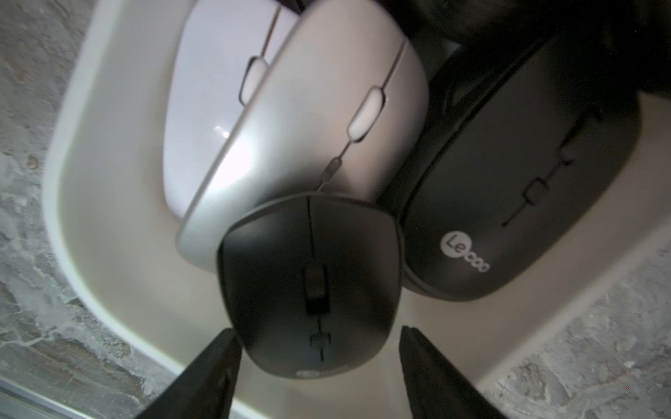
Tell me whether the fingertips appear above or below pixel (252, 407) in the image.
above
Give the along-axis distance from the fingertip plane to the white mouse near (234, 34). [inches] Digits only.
1.2
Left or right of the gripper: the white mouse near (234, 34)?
left
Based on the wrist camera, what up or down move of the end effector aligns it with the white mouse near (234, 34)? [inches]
4.0 up
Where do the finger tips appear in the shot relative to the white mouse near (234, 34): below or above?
below
